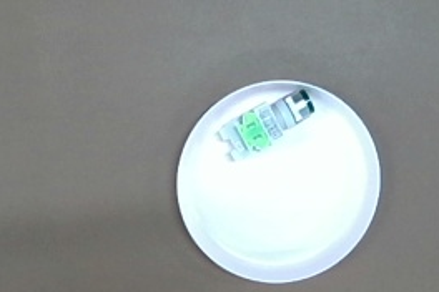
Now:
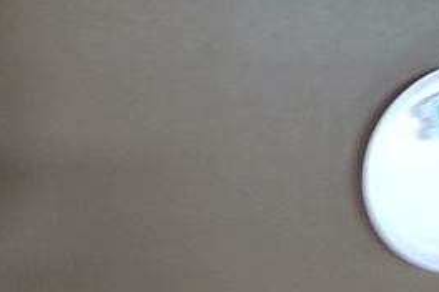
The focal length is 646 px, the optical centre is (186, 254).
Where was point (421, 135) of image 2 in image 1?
[229, 157]
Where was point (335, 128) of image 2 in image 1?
[148, 161]
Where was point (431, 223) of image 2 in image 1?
[256, 238]
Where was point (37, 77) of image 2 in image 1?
out of view
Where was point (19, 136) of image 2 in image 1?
out of view
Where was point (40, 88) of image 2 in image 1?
out of view
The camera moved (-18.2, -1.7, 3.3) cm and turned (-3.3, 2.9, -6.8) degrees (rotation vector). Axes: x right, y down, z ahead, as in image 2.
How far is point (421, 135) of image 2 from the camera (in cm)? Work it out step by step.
In image 1: (229, 157)
Lens distortion: small
Without the rotation = (229, 157) rotated by (3.3, -2.9, 6.8) degrees = (210, 123)
Parallax in x = 210 - 421 = -211 px
Pixels from centre = 210 - 186 = 24 px
Depth = (focal length * move right - pixels from centre * move ahead) / parallax = (646 * (-18.2) - 24 * 3.3) / (-211) = (-11757.2 - 79.2) / (-211) = -11836.4 / (-211) = 56.1 cm
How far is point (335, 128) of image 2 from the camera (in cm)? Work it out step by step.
In image 1: (148, 161)
Lens distortion: small
Without the rotation = (148, 161) rotated by (3.3, -2.9, 6.8) degrees = (128, 116)
Parallax in x = 128 - 335 = -207 px
Pixels from centre = 128 - 186 = -58 px
Depth = (focal length * move right - pixels from centre * move ahead) / parallax = (646 * (-18.2) - (-58) * 3.3) / (-207) = (-11757.2 - (-191.4)) / (-207) = -11565.8 / (-207) = 55.9 cm
